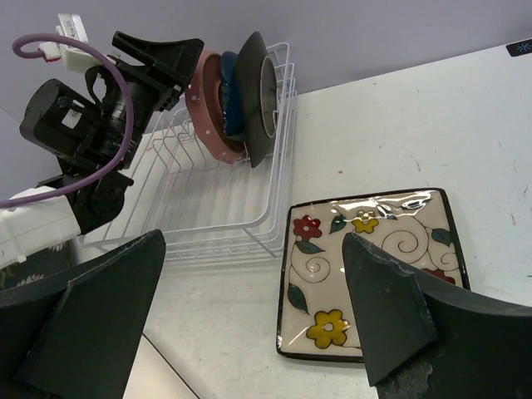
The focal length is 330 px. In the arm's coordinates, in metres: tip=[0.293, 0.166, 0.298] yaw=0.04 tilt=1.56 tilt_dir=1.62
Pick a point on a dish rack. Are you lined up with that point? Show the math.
Dish rack: at (217, 211)
Where the gripper would land if lowered straight down: (362, 367)
Error right in the picture ≈ -0.201 m
Error up in the picture ≈ 0.260 m
Picture right, in the arm's axes = (cos(yaw), sin(yaw)) = (cos(0.04), sin(0.04)) = (0.999, 0.040)
Picture up, in the arm's axes = (-sin(yaw), cos(yaw)) = (-0.040, 0.999)
Move = error right * picture right + error up * picture up = -0.201 * (0.999, 0.040) + 0.260 * (-0.040, 0.999) = (-0.211, 0.252) m
Goal = tip + move = (0.293, 0.166) + (-0.211, 0.252) = (0.082, 0.418) m
Distance to move = sqrt((-0.211)^2 + 0.252^2) = 0.329 m
Lined up (within 0.02 m)? 0.329 >= 0.02, so no
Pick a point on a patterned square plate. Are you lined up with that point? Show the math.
Patterned square plate: at (411, 224)
Where the gripper would land if lowered straight down: (362, 367)
Error right in the picture ≈ 0.090 m
Error up in the picture ≈ 0.156 m
Picture right, in the arm's axes = (cos(yaw), sin(yaw)) = (cos(0.04), sin(0.04)) = (0.999, 0.040)
Picture up, in the arm's axes = (-sin(yaw), cos(yaw)) = (-0.040, 0.999)
Move = error right * picture right + error up * picture up = 0.090 * (0.999, 0.040) + 0.156 * (-0.040, 0.999) = (0.084, 0.159) m
Goal = tip + move = (0.293, 0.166) + (0.084, 0.159) = (0.377, 0.325) m
Distance to move = sqrt(0.084^2 + 0.159^2) = 0.180 m
Lined up (within 0.02 m)? 0.180 >= 0.02, so no
